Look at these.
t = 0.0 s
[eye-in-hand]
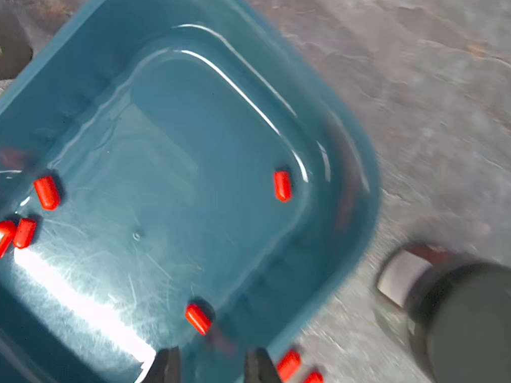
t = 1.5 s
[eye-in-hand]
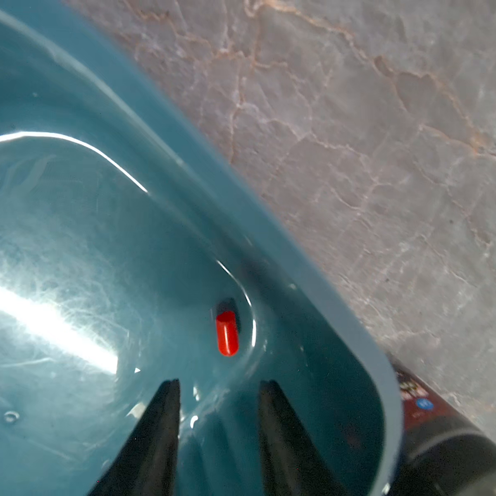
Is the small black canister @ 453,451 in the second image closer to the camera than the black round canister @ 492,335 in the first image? Yes
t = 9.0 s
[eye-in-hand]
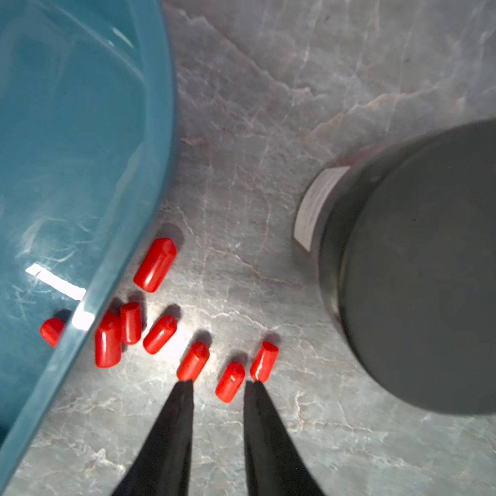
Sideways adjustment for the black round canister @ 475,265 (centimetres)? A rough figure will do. 6 cm to the right
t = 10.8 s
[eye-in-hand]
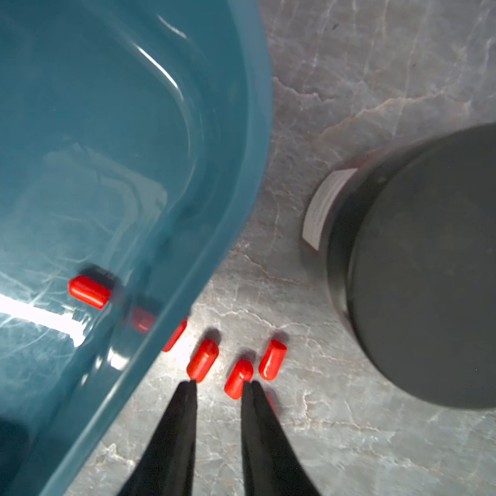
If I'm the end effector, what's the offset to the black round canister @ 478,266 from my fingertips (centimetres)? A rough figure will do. 6 cm to the right, 5 cm up, 0 cm back
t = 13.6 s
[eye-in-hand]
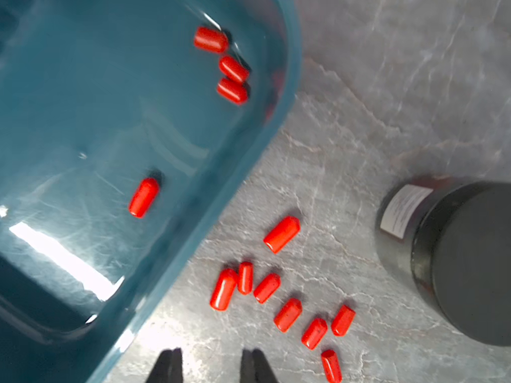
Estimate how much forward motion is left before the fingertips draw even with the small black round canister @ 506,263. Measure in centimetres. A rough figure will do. 6 cm
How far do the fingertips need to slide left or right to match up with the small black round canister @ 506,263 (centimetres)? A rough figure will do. 13 cm to the right
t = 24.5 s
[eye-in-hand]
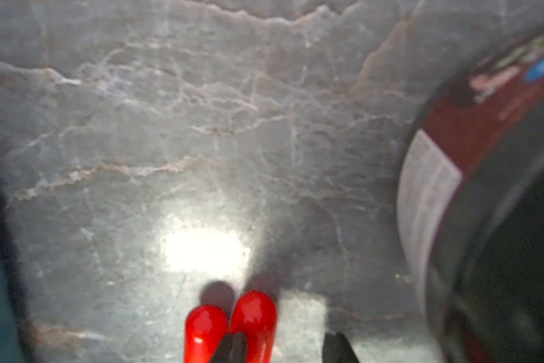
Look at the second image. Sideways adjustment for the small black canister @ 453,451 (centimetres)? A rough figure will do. 10 cm to the right
